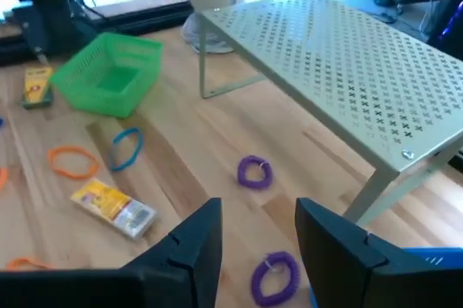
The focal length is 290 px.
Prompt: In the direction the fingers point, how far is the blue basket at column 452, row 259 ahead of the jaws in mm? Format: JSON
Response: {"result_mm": 116}

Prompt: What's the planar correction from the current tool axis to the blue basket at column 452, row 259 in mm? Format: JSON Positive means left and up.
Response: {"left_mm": -187, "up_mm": -122}

